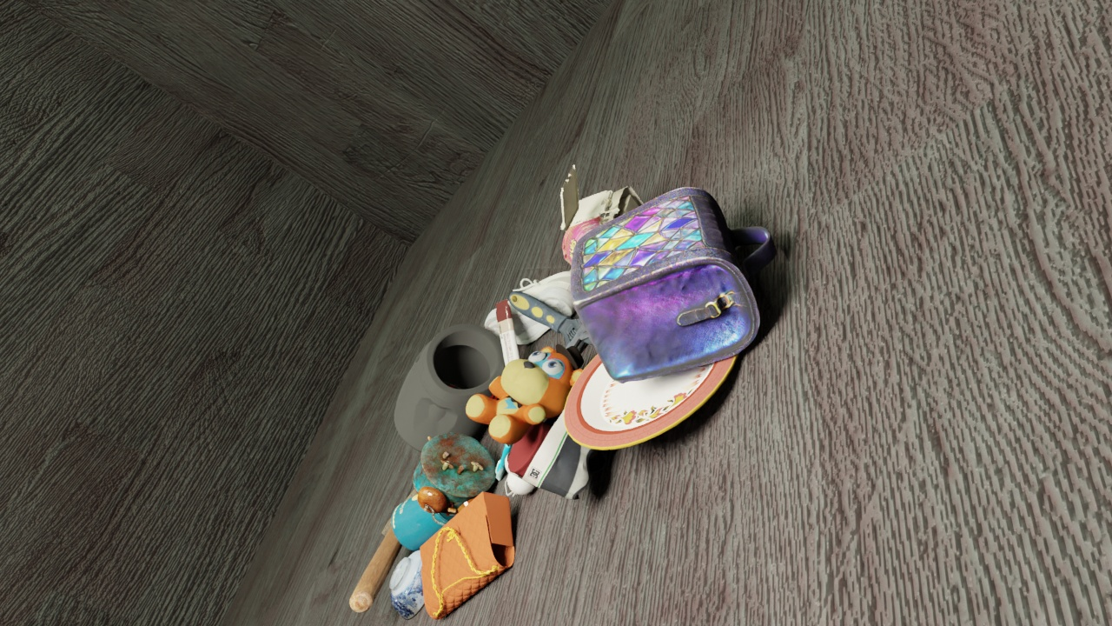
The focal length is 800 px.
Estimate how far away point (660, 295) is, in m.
0.84
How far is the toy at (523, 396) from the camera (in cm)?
109.4
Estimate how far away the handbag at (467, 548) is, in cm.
110.3
